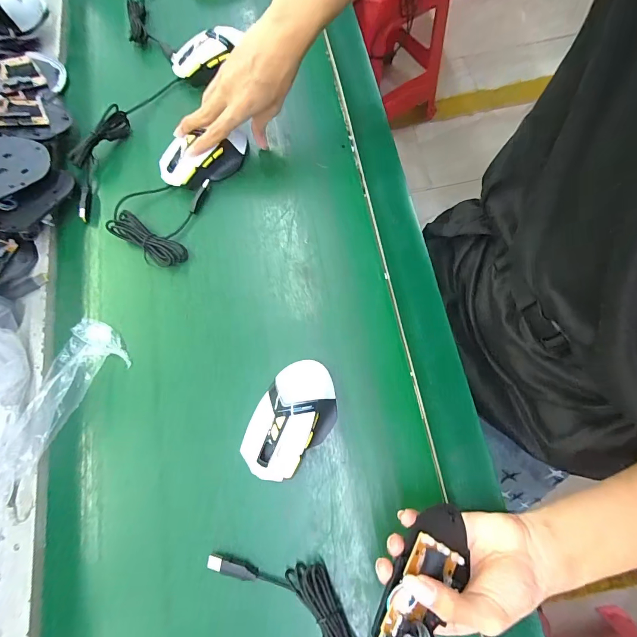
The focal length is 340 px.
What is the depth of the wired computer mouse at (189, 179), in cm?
43.4
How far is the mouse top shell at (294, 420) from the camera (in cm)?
34.6
